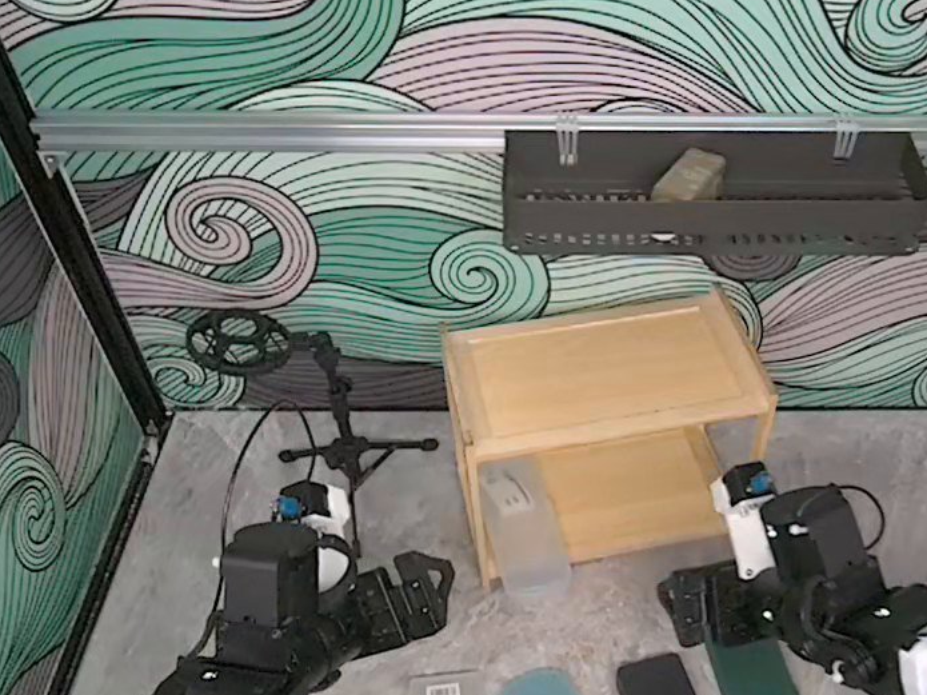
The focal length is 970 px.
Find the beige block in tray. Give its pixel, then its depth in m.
(694, 175), 0.928 m
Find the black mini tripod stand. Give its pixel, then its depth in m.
(231, 340), 0.957 m
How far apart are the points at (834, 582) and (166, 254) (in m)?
0.841
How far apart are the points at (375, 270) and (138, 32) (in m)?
0.330
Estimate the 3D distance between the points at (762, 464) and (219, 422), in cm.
73.4
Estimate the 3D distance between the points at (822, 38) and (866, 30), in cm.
4.1
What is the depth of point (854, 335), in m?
1.198
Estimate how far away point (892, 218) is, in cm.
90.5
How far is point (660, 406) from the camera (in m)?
0.947
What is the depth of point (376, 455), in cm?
114.5
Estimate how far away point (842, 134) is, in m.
0.955
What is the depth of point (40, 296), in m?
1.032
